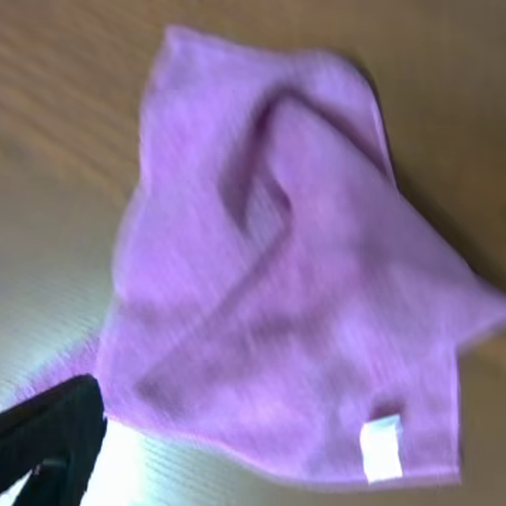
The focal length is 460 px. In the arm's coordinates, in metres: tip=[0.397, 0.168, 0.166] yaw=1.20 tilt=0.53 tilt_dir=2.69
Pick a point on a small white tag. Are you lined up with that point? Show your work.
Small white tag: pixel (378, 436)
Going straight down, the gripper lands at: (307, 340)
Offset right in the image ≈ 0.042 m
Offset up in the image ≈ -0.055 m
Image right, in the arm's axes = (cos(yaw), sin(yaw)) = (cos(1.20), sin(1.20)) = (0.362, 0.932)
Image up, in the arm's axes = (-sin(yaw), cos(yaw)) = (-0.932, 0.362)
Move = offset right × image right + offset up × image up = 0.042 × (0.362, 0.932) + (-0.055) × (-0.932, 0.362) = (0.066, 0.019) m
New position = tip + move = (0.397, 0.168) + (0.066, 0.019) = (0.463, 0.187) m
Distance to move = √(0.066² + 0.019²) = 0.069 m
Lined up (within 0.02 m)? 0.069 ≥ 0.02, so no
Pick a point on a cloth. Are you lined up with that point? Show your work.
Cloth: pixel (301, 304)
Going straight down, the gripper lands at: (307, 340)
Offset right in the image ≈ -0.004 m
Offset up in the image ≈ 0.021 m
Image right, in the arm's axes = (cos(yaw), sin(yaw)) = (cos(1.20), sin(1.20)) = (0.362, 0.932)
Image up, in the arm's axes = (-sin(yaw), cos(yaw)) = (-0.932, 0.362)
Move = offset right × image right + offset up × image up = -0.004 × (0.362, 0.932) + 0.021 × (-0.932, 0.362) = (-0.021, 0.004) m
New position = tip + move = (0.397, 0.168) + (-0.021, 0.004) = (0.376, 0.172) m
Distance to move = √((-0.021)² + 0.004²) = 0.021 m
Lined up (within 0.02 m)? 0.021 ≥ 0.02, so no
